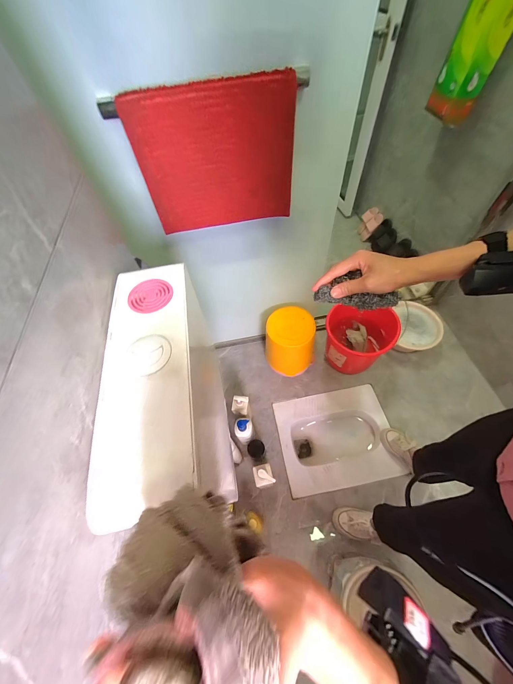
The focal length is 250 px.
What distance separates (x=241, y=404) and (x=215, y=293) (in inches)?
21.05

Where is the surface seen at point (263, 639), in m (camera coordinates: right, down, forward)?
(0.003, 0.111, 0.094)

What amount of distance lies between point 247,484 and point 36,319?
113.0cm

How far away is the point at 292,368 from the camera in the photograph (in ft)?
4.348

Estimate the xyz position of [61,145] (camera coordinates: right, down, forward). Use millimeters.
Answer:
(-253, -256, 327)

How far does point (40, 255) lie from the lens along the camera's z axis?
10.22 inches

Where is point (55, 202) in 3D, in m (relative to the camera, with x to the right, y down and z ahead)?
(-0.241, -0.168, 0.302)

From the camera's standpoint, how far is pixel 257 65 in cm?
63.2

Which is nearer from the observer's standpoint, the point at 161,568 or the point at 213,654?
the point at 213,654

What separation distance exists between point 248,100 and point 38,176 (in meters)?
0.505

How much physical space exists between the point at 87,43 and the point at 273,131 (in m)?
0.676

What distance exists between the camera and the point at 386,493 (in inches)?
43.72

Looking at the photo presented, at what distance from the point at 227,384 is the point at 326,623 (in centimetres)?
121.6

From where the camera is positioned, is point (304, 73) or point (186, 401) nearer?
point (186, 401)

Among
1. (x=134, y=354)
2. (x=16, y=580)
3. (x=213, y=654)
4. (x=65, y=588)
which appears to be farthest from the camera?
(x=134, y=354)

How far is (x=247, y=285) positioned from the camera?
1.207 metres

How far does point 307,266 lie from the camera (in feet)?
3.841

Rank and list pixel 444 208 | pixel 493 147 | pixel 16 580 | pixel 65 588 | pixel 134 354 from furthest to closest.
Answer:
pixel 444 208 > pixel 493 147 > pixel 134 354 > pixel 65 588 > pixel 16 580

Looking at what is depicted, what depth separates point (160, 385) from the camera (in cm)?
30.4

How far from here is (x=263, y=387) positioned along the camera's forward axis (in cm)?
137.0

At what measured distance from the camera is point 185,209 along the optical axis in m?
0.740

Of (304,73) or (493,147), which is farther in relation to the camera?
(493,147)

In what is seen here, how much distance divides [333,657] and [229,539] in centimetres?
11.2
